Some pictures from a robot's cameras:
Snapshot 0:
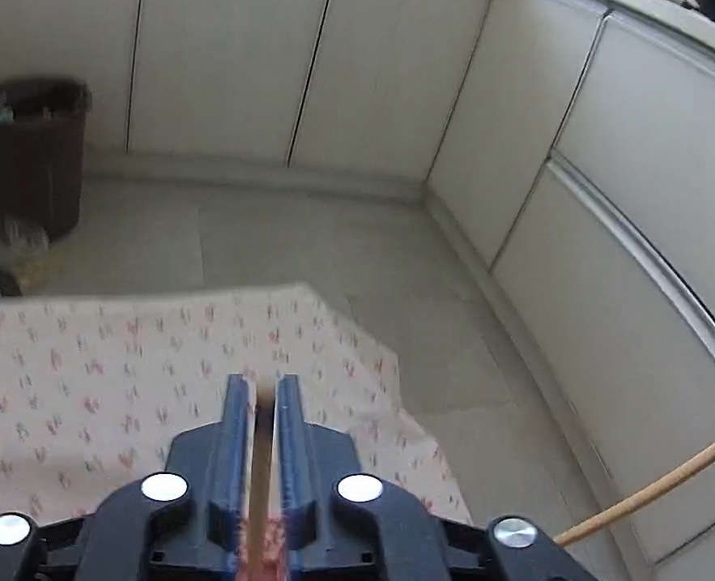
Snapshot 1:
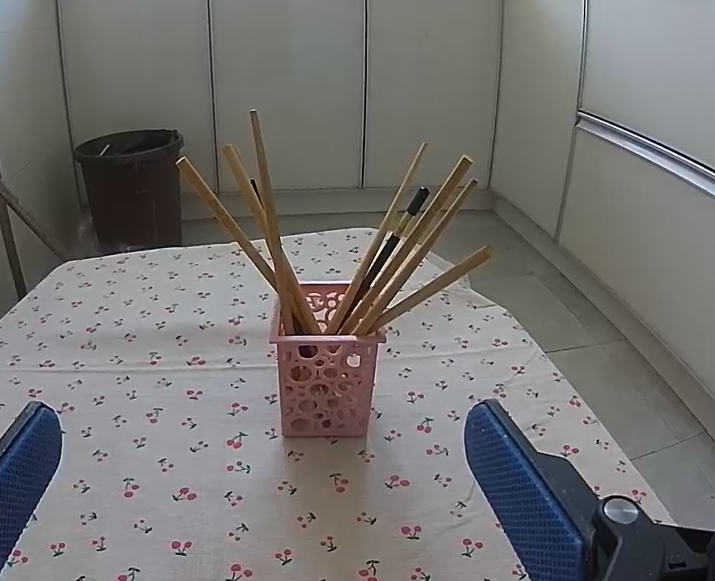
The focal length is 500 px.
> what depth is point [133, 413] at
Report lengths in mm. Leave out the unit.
377
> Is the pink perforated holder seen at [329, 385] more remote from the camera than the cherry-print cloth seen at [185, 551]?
Yes.
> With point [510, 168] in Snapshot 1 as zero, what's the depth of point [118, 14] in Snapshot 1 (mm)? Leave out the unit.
-347
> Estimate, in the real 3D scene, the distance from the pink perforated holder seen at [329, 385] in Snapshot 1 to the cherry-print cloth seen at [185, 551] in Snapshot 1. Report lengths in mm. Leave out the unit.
152
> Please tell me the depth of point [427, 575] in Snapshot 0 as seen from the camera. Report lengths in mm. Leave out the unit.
63
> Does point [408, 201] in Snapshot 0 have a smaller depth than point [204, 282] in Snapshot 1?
No.
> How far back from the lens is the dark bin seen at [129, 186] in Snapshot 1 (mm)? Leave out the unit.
964
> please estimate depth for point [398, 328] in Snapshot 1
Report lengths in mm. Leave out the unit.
510
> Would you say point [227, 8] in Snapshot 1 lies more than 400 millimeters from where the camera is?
Yes.
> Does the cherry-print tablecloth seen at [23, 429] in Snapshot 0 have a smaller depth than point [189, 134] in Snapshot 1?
Yes.
